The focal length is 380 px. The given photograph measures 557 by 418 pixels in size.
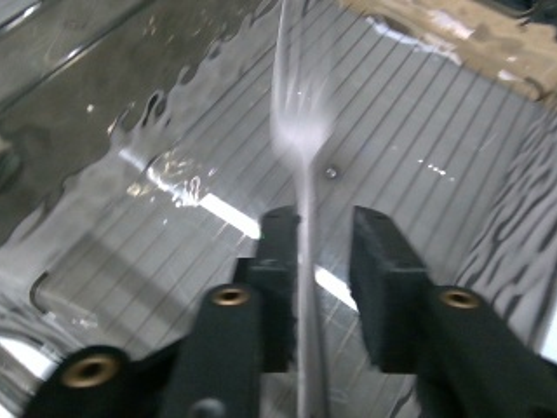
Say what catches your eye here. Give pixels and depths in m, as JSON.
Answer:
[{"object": "fork", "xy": [300, 131], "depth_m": 0.199}]

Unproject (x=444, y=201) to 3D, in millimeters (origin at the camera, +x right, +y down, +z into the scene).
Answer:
(83, -4, 187)

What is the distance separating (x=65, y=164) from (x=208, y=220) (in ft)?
0.204

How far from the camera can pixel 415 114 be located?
20.8cm

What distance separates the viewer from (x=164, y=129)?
17.9 centimetres

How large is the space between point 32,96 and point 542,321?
0.502 feet

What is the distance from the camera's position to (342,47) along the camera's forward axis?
22.5 cm

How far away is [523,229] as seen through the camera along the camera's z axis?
0.435 feet

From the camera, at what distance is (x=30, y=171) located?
0.446 feet

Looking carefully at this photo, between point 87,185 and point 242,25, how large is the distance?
10.7 centimetres

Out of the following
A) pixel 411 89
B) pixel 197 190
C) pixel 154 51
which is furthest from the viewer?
pixel 411 89

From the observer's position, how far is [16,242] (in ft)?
0.553

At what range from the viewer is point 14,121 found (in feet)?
0.381

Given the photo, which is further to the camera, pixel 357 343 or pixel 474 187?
pixel 474 187

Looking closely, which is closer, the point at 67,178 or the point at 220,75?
the point at 67,178

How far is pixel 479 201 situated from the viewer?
18.8 centimetres

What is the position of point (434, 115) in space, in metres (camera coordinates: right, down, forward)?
(0.087, -0.052, 0.208)

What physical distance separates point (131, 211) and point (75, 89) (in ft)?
0.214
